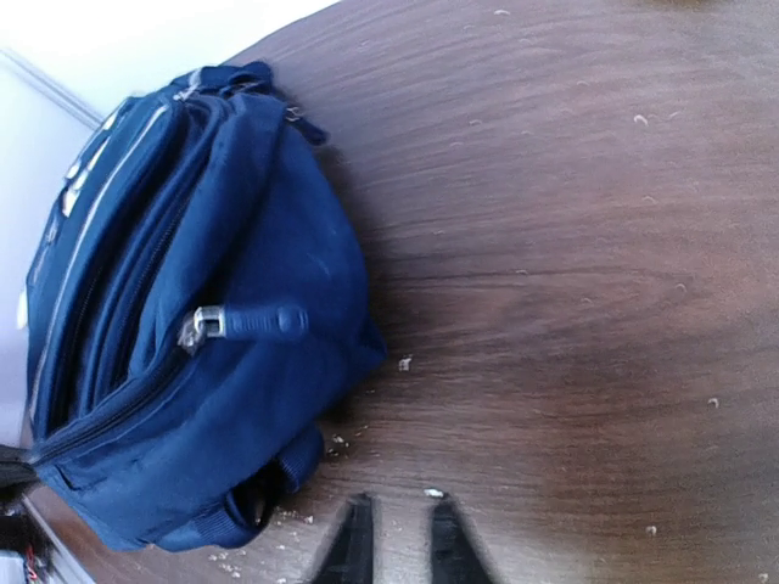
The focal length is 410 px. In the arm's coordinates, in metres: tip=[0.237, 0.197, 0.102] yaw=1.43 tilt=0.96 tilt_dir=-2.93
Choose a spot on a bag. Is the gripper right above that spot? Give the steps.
Bag: at (201, 323)
Spot straight below the gripper: (496, 492)
Offset right in the image ≈ -0.075 m
Offset up in the image ≈ 0.061 m
Image right, in the arm's axes = (cos(yaw), sin(yaw)) = (cos(1.43), sin(1.43)) = (0.140, 0.990)
Image up, in the arm's axes = (-sin(yaw), cos(yaw)) = (-0.990, 0.140)
Move = offset right * image right + offset up * image up = -0.075 * (0.140, 0.990) + 0.061 * (-0.990, 0.140) = (-0.071, -0.066) m
Goal = tip + move = (0.237, 0.197) + (-0.071, -0.066) = (0.166, 0.131) m
Distance to move = sqrt((-0.071)^2 + (-0.066)^2) = 0.097 m
Lined up (within 0.02 m)? 0.097 >= 0.02, so no
